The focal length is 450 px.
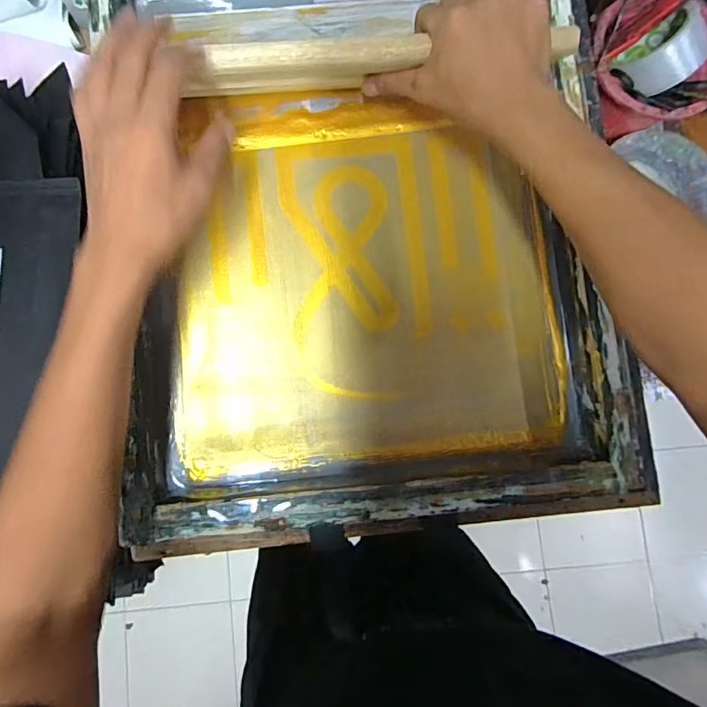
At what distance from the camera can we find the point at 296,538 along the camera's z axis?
0.440m

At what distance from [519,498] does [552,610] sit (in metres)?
1.209

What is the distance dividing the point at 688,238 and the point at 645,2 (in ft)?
1.379

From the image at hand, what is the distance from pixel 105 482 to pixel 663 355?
35.6cm

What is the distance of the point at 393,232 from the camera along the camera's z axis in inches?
17.46

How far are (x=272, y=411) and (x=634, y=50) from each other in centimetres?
61.9

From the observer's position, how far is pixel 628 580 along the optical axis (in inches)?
56.47

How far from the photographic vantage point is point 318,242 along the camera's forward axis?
17.08 inches

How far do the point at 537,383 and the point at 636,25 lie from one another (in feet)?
1.415

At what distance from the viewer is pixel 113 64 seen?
0.820ft

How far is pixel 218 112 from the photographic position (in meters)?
0.418

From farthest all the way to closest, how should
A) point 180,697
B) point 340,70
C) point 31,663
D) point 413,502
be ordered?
point 180,697, point 413,502, point 340,70, point 31,663

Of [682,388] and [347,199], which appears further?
[347,199]

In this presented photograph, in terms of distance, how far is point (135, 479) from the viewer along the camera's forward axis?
1.233 ft

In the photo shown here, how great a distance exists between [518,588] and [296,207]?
53.38 inches

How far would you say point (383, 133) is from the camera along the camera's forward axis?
1.435ft

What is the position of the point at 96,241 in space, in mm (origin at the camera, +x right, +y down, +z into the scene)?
(-165, -71, 265)

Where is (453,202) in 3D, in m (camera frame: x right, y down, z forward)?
(0.099, -0.153, 0.453)

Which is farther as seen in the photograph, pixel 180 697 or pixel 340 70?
pixel 180 697

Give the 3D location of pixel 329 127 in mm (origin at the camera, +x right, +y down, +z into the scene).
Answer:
(-25, -229, 434)

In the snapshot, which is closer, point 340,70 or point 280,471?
point 340,70

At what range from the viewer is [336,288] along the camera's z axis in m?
0.438

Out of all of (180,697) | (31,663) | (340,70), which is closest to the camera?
(31,663)
